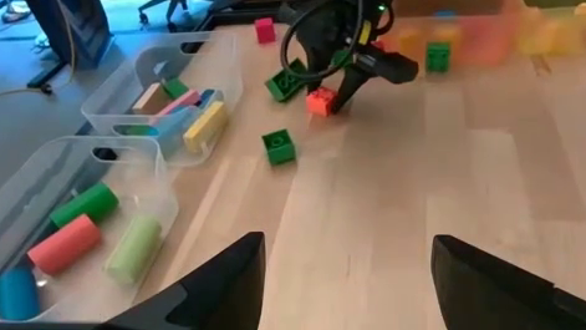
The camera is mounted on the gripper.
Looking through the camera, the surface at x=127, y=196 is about 468mm away.
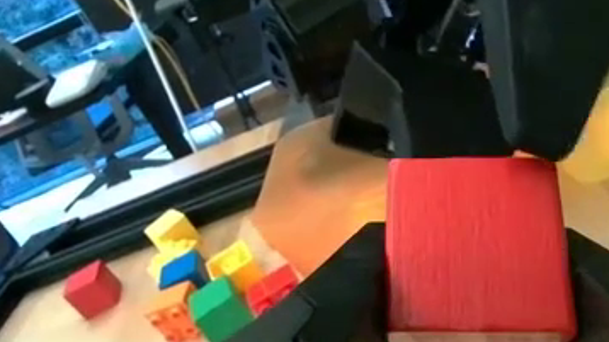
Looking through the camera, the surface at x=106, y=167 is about 3202mm away.
